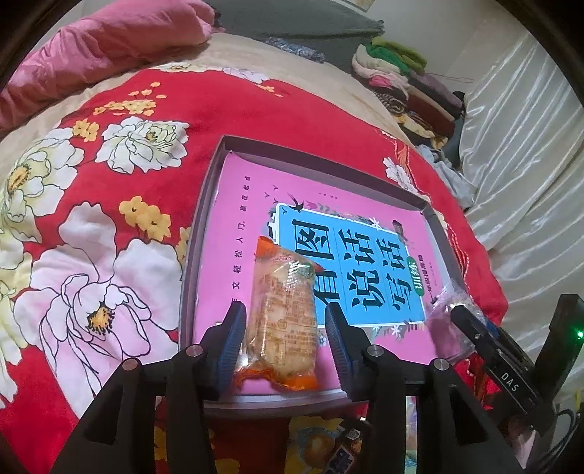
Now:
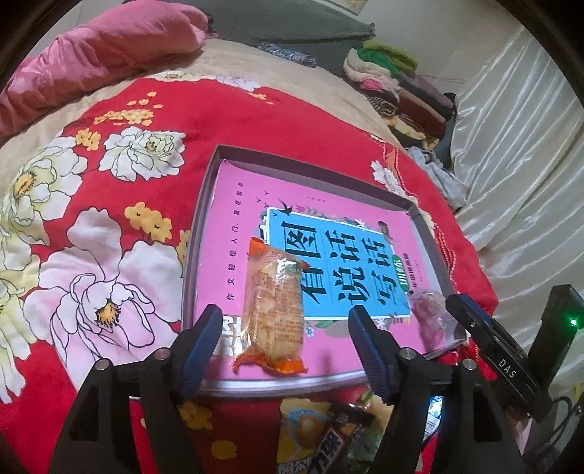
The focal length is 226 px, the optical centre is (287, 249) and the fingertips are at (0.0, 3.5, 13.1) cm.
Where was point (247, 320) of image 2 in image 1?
[254, 330]
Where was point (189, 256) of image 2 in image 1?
[190, 257]
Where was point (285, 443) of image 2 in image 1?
[292, 462]
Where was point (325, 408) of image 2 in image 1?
[336, 425]
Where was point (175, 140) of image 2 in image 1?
[177, 130]
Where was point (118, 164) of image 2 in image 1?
[115, 155]
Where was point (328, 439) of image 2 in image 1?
[338, 457]
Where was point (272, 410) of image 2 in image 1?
[279, 429]
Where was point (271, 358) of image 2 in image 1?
[280, 374]
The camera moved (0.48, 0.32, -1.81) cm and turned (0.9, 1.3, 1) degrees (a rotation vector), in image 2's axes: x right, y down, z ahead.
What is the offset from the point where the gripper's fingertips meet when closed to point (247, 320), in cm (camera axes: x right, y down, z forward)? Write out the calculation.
Match in image 1: (254, 330)
Lens distortion: too large to triangulate
Estimated depth: about 14.0 cm
Right of the camera: about -2.6 cm
Down from the camera: about 4.6 cm
Offset = (right, down, depth) - fingertips = (-2.6, 4.6, 14.0) - (0.0, 3.5, 13.1) = (-2.6, 1.1, 0.9) cm
Between the fingers? maybe
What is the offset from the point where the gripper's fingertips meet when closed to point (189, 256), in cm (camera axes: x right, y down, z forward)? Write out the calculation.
Match in image 1: (190, 257)
Lens distortion: small
Corrected for the turn = (190, 257) rotated by (-0.9, -1.3, -1) degrees = (184, 262)
Disparity in y = 262 - 256 = 6 px, too small to triangulate
Estimated depth: about 14.2 cm
Right of the camera: about -6.6 cm
Down from the camera: about 0.5 cm
Offset = (right, down, depth) - fingertips = (-6.6, 0.5, 14.2) - (0.0, 3.5, 13.1) = (-6.6, -3.0, 1.1) cm
Between the fingers? no
